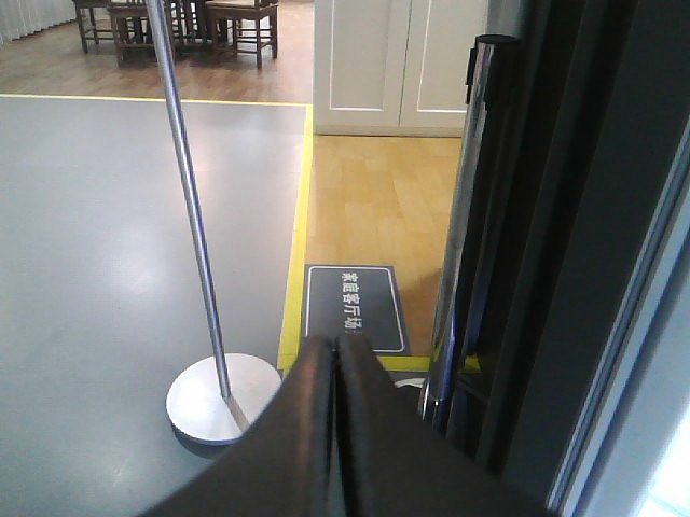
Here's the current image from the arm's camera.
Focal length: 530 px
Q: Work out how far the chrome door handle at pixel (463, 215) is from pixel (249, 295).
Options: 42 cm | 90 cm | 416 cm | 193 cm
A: 90 cm
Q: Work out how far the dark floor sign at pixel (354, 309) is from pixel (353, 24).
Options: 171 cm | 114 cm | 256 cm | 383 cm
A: 171 cm
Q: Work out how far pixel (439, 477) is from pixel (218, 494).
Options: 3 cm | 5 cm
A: 3 cm
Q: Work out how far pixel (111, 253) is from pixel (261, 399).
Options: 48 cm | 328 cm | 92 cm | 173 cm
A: 92 cm
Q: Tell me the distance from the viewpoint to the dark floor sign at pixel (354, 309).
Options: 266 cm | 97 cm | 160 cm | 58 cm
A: 160 cm
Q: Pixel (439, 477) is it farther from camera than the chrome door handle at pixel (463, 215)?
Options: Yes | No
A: No
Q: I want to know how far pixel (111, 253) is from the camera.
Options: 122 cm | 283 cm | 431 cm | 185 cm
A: 185 cm
